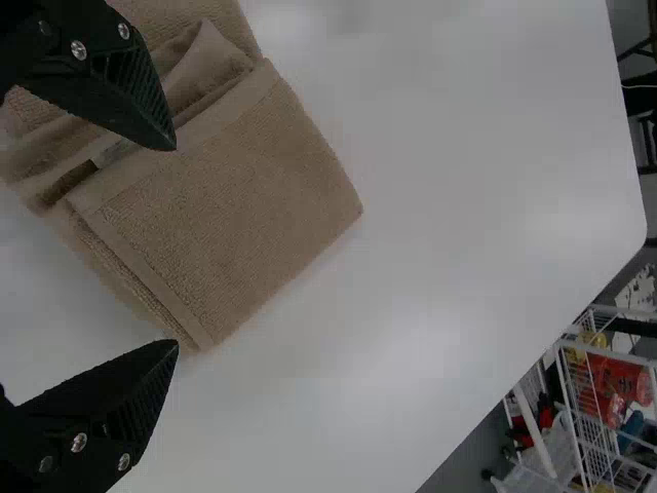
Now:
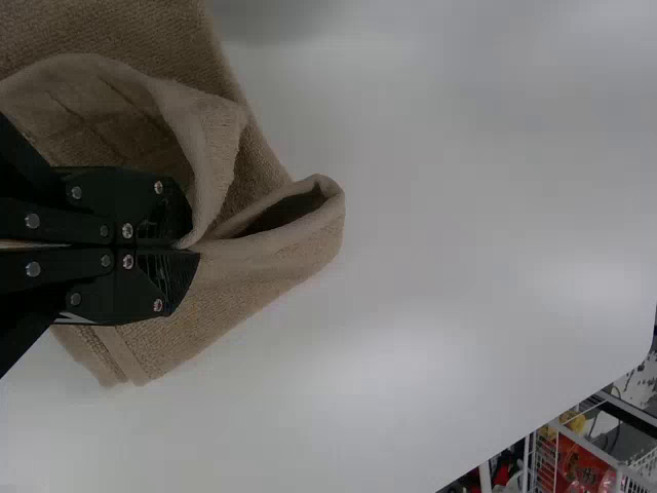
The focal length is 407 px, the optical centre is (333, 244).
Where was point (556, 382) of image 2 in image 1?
[581, 270]
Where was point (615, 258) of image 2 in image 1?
[595, 152]
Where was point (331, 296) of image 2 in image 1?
[385, 218]
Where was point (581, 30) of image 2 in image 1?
out of view
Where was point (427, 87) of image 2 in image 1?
[413, 28]
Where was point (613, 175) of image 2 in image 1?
[573, 80]
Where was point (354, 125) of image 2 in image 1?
[367, 68]
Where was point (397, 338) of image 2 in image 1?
[446, 248]
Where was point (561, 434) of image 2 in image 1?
[589, 354]
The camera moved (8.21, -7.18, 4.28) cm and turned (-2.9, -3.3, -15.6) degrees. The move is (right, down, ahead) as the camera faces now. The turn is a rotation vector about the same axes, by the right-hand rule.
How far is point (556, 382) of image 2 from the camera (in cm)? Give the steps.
In image 1: (581, 270)
Lens distortion: small
Without the rotation = (581, 270) rotated by (2.9, 3.3, 15.6) degrees = (598, 321)
Disparity in y = 321 - 382 = -61 px
Pixels from centre = 321 - 244 = 77 px
Depth = (focal length * move down - pixels from centre * move ahead) / disparity = (407 * (-7.18) - 77 * 4.28) / (-61) = (-2922.26 - 329.56) / (-61) = -3251.82 / (-61) = 53.3 cm
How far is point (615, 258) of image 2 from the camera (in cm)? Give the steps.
In image 1: (595, 152)
Lens distortion: small
Without the rotation = (595, 152) rotated by (2.9, 3.3, 15.6) degrees = (651, 207)
Disparity in y = 207 - 258 = -51 px
Pixels from centre = 207 - 244 = -37 px
Depth = (focal length * move down - pixels from centre * move ahead) / disparity = (407 * (-7.18) - (-37) * 4.28) / (-51) = (-2922.26 - (-158.36)) / (-51) = -2763.9 / (-51) = 54.2 cm
